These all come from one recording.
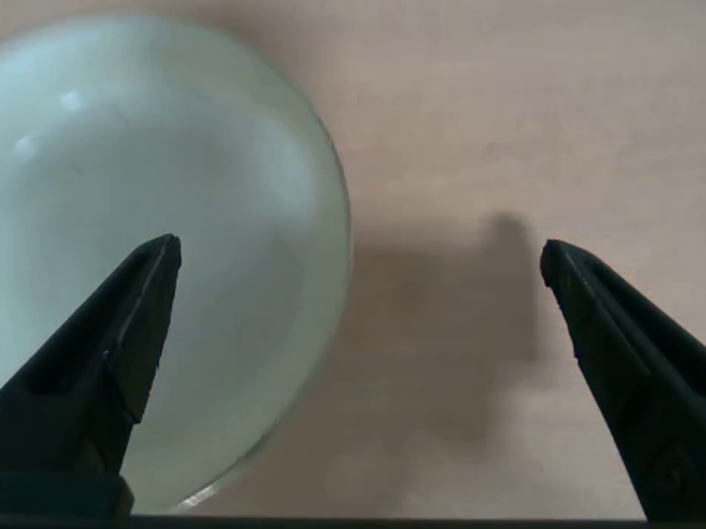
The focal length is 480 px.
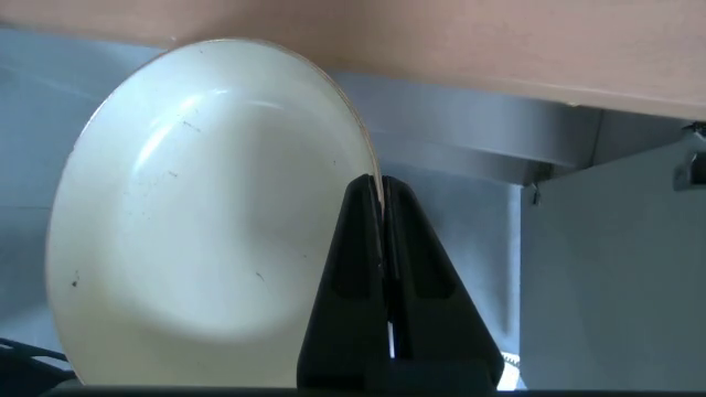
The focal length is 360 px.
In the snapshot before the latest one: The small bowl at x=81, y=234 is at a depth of 16.6 cm.
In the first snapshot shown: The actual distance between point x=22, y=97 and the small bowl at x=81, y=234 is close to 5.4 cm.
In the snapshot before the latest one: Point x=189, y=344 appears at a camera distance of 15.4 cm.
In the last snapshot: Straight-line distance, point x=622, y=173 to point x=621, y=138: 6.3 cm.
